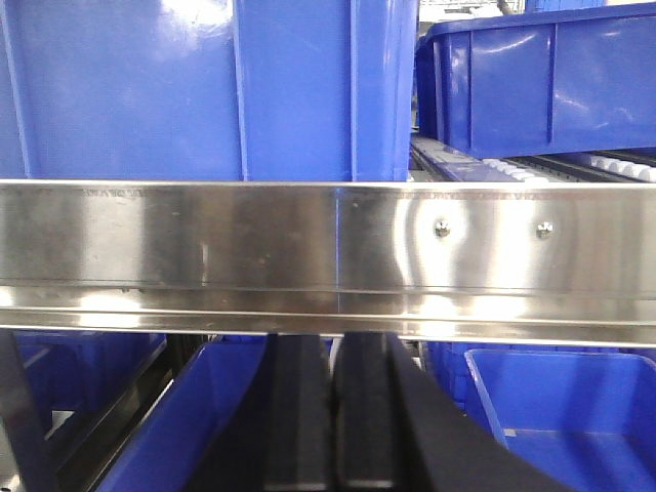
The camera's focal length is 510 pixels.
measured depth of the spot at pixel (192, 385) (inches) ... 33
measured depth of the spot at pixel (70, 149) (inches) ... 13
measured depth of the spot at pixel (299, 329) (inches) ... 13
measured depth of the spot at pixel (609, 365) (inches) ... 34
measured depth of the spot at pixel (201, 214) (inches) ... 12
measured depth of the spot at pixel (201, 94) (inches) ... 12
depth at the spot at pixel (18, 113) (inches) ... 12
